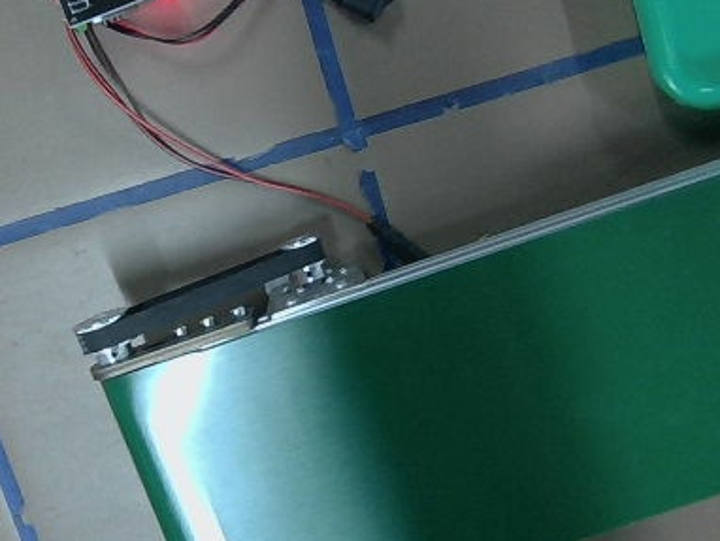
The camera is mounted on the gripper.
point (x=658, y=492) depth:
429 millimetres
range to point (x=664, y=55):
443 millimetres
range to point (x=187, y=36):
439 millimetres
